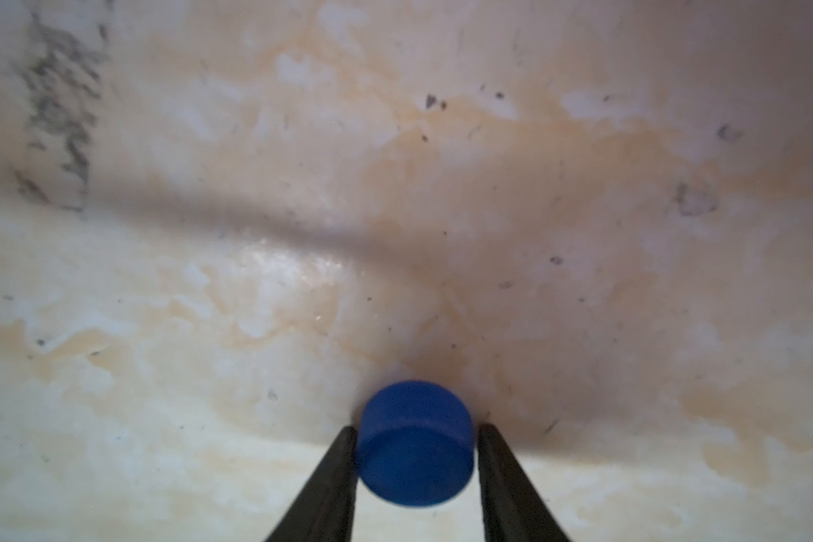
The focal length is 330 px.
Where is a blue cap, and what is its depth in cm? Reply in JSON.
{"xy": [413, 456], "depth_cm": 8.3}
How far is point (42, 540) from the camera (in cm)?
12.6
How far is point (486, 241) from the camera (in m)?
0.076
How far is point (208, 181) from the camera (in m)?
0.072
